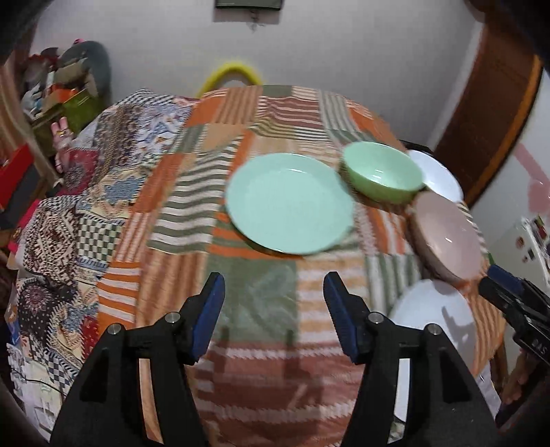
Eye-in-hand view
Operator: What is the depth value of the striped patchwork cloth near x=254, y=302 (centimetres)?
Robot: 21.6 centimetres
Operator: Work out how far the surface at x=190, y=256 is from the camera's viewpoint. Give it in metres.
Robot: 0.242 metres
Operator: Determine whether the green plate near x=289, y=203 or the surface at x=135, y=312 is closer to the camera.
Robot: the surface at x=135, y=312
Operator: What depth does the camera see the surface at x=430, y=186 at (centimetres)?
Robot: 36.6 centimetres
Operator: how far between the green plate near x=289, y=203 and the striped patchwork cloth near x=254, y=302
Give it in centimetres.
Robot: 15.1 centimetres
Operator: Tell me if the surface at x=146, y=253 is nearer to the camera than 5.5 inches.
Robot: no
